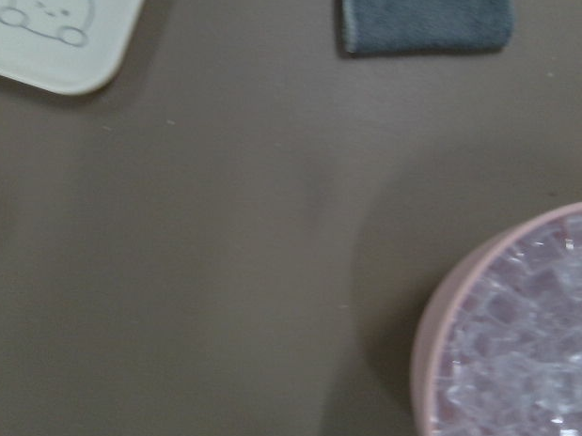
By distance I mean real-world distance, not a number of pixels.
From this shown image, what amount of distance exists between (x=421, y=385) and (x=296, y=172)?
157 millimetres

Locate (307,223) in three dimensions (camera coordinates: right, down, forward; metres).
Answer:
(0.012, 0.004, 0.303)

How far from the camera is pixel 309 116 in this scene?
0.306 metres

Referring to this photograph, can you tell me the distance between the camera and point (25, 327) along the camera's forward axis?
28.3cm

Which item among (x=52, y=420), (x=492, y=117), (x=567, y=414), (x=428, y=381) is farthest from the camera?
(x=492, y=117)

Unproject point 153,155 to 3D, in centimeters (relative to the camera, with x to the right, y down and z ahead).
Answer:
(-9.3, -4.3, 29.5)

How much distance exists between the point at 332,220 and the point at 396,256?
0.171 ft

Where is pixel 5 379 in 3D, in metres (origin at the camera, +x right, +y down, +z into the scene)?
(-0.186, 0.105, 0.281)

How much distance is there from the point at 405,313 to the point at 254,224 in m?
0.124

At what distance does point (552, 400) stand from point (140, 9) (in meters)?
0.363

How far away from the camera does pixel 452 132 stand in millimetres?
316

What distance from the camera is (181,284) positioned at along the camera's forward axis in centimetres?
29.3

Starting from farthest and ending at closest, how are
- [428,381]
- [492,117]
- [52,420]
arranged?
[492,117], [52,420], [428,381]

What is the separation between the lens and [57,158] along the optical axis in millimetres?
289

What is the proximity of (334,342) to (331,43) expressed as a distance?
0.692ft

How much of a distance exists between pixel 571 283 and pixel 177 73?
0.917 ft

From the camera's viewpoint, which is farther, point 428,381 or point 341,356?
point 341,356

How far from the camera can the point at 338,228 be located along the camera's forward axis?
0.305m

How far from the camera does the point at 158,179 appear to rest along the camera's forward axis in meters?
0.295

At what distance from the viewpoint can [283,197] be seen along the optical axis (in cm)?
30.2

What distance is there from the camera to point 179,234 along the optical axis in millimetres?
295

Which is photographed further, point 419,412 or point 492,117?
point 492,117
